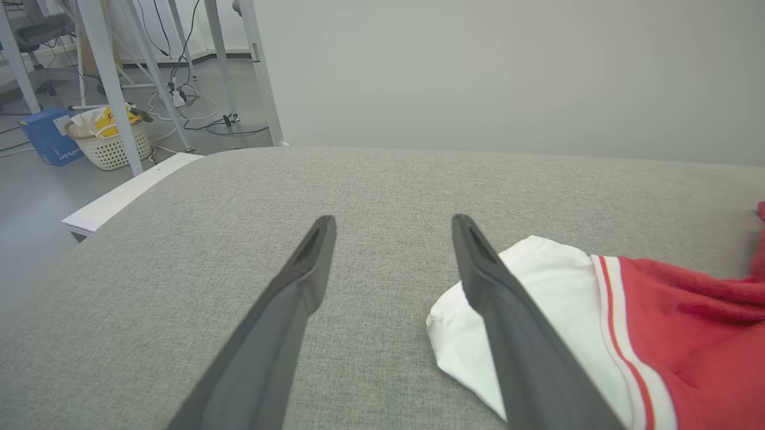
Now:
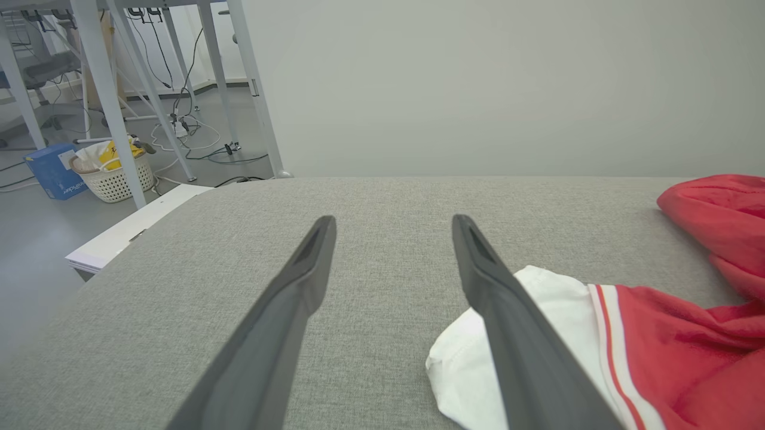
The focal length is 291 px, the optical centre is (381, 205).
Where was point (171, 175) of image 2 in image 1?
[168, 144]
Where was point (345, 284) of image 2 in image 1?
[346, 247]
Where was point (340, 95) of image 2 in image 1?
[345, 64]
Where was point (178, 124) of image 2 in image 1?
[176, 93]
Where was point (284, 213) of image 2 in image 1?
[285, 178]
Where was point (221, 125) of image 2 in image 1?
[220, 96]
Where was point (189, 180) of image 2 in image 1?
[186, 150]
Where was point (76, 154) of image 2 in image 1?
[72, 119]
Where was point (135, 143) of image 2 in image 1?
[132, 110]
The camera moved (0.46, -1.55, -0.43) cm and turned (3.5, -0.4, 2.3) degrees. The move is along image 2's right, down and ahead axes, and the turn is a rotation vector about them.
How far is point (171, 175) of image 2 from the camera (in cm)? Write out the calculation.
Same point in image 1: (168, 144)
Lens distortion: small
Without the rotation = (168, 144) rotated by (-3.5, 0.4, -2.3) degrees = (171, 171)
Parallax in y = 171 − 175 = -4 px, too small to triangulate
Depth by eye ≈ 129.1 cm
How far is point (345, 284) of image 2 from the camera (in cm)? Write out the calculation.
Same point in image 1: (346, 247)
Lens distortion: small
Without the rotation = (346, 247) rotated by (-3.5, 0.4, -2.3) degrees = (350, 267)
Parallax in y = 267 − 284 = -17 px
Pixels from centre = 267 − 205 = 62 px
Depth = (focal length × move down − pixels from centre × move ahead) ÷ parallax = (291 × (-1.55) − 62 × (-0.43)) ÷ (-17) = (-451.05 − (-26.66)) ÷ (-17) = -424.39 ÷ (-17) = 25.0 cm
